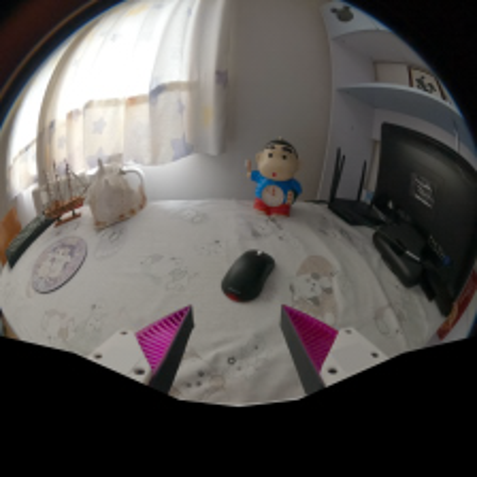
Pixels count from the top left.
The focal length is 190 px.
1. Does the black computer mouse surpass 10 centimetres in width? Return a boolean.
false
2. Guess how far the black computer mouse is from the lens. Measure in centimeters. Answer in a sentence.
As far as I can tell, the black computer mouse is 30.1 centimetres from the camera.
